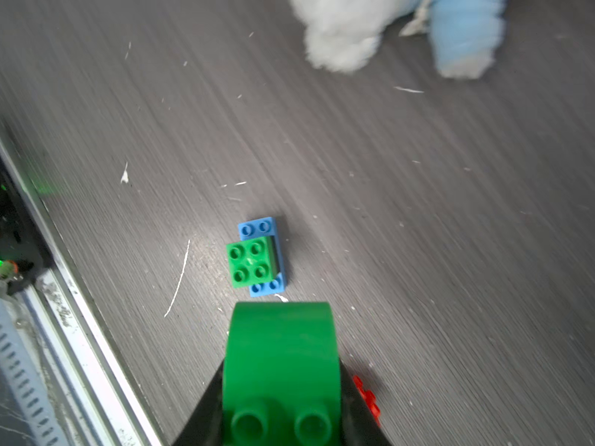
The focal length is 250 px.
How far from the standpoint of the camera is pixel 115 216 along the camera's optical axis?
262 millimetres

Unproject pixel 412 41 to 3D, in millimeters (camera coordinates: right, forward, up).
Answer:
(104, 232, 153)

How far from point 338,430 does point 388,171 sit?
8.02 inches

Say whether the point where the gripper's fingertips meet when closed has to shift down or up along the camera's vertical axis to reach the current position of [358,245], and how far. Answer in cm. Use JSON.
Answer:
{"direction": "up", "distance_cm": 3.2}

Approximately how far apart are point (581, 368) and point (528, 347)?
39 mm

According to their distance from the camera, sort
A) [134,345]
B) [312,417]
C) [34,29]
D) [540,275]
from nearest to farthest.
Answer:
1. [312,417]
2. [540,275]
3. [134,345]
4. [34,29]

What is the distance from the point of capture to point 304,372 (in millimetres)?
68

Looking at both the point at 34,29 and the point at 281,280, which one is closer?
the point at 281,280

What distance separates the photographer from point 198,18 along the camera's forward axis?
0.841ft

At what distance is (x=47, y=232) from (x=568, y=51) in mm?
531

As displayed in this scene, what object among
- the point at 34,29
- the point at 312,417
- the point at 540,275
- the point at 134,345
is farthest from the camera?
the point at 34,29

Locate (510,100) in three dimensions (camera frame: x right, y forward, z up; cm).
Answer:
(18.1, 22.2, 9.7)

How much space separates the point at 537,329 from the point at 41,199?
1.667 ft

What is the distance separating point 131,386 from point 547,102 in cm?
46.3

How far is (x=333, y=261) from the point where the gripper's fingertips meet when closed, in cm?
14.6

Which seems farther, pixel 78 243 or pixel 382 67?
pixel 78 243

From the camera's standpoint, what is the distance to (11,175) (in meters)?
0.28

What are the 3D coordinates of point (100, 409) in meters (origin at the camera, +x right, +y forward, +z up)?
(-0.211, 0.257, -0.187)

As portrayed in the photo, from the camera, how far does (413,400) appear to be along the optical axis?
224mm

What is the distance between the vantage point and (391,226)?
23.0 cm

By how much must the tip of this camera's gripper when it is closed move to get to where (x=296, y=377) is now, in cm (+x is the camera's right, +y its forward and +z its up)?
(0.3, -2.8, 1.2)

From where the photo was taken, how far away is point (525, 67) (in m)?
0.22

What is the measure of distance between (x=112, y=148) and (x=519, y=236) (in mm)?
401

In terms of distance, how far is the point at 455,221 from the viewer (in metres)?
0.23

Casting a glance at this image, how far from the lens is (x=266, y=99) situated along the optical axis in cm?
24.6

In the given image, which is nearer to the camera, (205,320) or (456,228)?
(456,228)

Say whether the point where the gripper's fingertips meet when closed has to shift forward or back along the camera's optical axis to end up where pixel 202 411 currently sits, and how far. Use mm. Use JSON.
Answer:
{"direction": "back", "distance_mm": 30}
